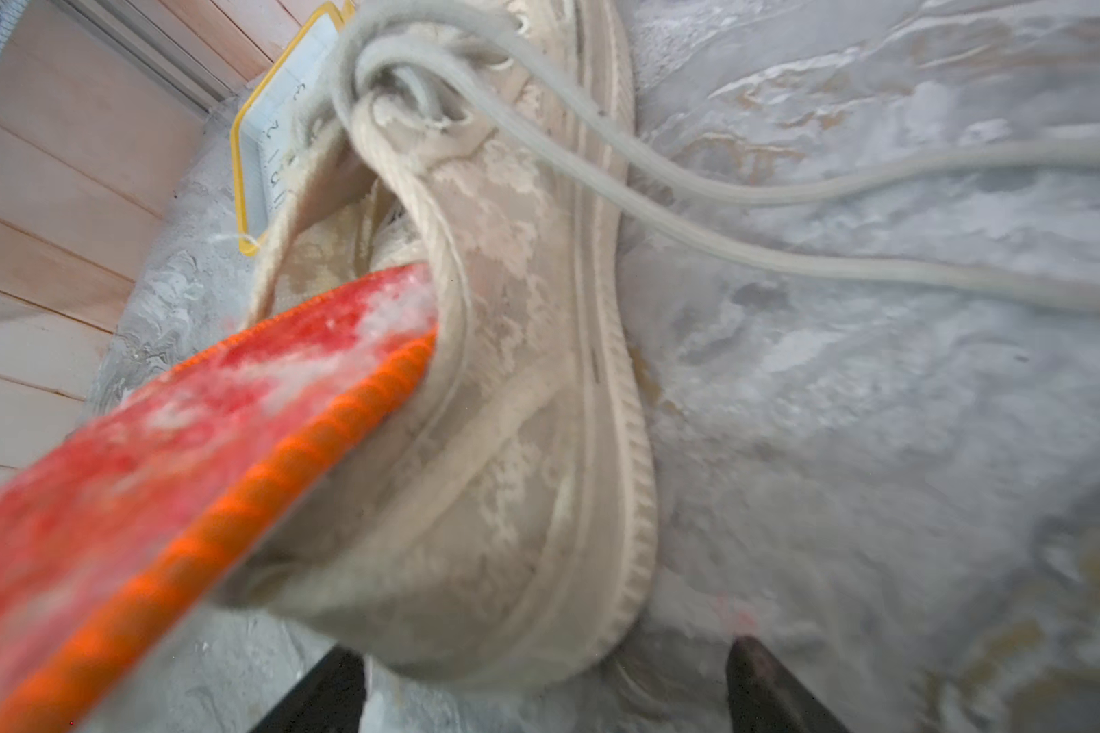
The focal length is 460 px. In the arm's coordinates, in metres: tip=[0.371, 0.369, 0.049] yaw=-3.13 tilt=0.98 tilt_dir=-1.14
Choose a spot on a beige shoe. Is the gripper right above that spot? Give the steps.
Beige shoe: pixel (467, 554)
Spot straight below the gripper: (613, 656)
Error right in the picture ≈ 0.002 m
Error up in the picture ≈ 0.018 m
Picture right, in the arm's axes = (cos(yaw), sin(yaw)) = (cos(-3.13), sin(-3.13)) = (-1.000, -0.012)
Picture up, in the arm's axes = (-sin(yaw), cos(yaw)) = (0.012, -1.000)
Move = error right · picture right + error up · picture up = 0.002 · (-1.000, -0.012) + 0.018 · (0.012, -1.000) = (-0.002, -0.018) m
New position = tip + move = (0.371, 0.369) + (-0.002, -0.018) = (0.369, 0.351) m
Distance to move = √((-0.002)² + (-0.018)²) = 0.018 m
Lined up (within 0.02 m)? 0.018 < 0.02, so yes
